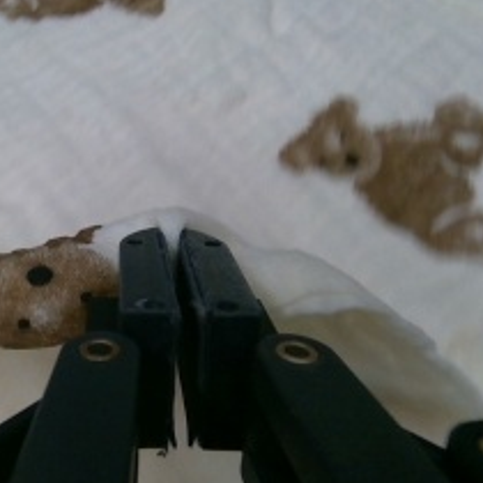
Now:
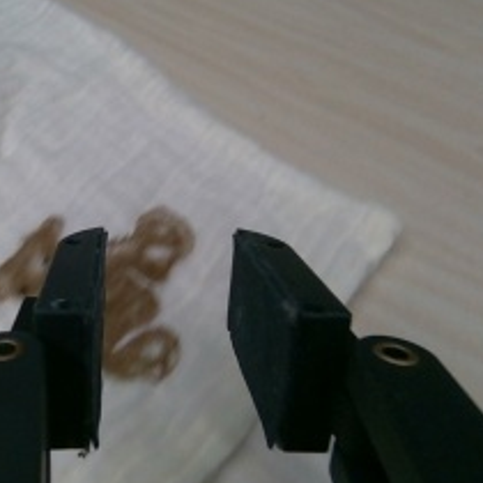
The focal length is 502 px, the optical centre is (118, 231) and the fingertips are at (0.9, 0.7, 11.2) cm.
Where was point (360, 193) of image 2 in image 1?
out of view
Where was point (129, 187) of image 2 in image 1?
[424, 74]
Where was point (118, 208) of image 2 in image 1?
[415, 93]
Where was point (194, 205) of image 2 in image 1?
out of view
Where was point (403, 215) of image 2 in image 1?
out of view
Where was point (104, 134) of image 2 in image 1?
[385, 20]
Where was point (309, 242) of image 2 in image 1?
out of view
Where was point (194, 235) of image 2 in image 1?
out of view
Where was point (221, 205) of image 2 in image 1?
out of view
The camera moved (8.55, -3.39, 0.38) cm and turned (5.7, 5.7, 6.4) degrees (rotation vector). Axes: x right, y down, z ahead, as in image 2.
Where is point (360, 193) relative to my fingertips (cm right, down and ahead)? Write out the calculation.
Match in image 1: out of view, so can't triangulate
Estimated depth ≈ 19.3 cm
Right of the camera = (x − centre x) × depth / focal length = (360 − 118) × 19.3 / 502 = 9.3 cm
Down from the camera = (y − centre y) × depth / focal length = (193 − 231) × 19.3 / 502 = -1.5 cm
Offset = (right, down, depth) − fingertips = (9.3, -1.5, 19.3) − (0.9, 0.7, 11.2) = (8.4, -2.2, 8.1) cm
Between the fingers? no
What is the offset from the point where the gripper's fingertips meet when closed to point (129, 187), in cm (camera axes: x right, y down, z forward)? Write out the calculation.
Match in image 1: (424, 74)
Lens distortion: small
Corrected for the turn = (424, 74) rotated by (-5.7, -5.7, -6.4) degrees = (337, 106)
Shift in x = 337 − 129 = 208 px
Pixels from centre = 337 − 118 = 219 px
Depth = (focal length × move right − pixels from centre × move ahead) / shift = (502 × 8.55 − 219 × 0.38) / 208 = (4292.1 − 83.22) / 208 = 4208.88 / 208 = 20.2 cm
Right of the camera = (x − centre x) × depth / focal length = (129 − 118) × 20.2 / 502 = 0.4 cm
Down from the camera = (y − centre y) × depth / focal length = (187 − 231) × 20.2 / 502 = -1.8 cm
Offset = (right, down, depth) − fingertips = (0.4, -1.8, 20.2) − (0.9, 0.7, 11.2) = (-0.5, -2.5, 9.0) cm
Between the fingers? no
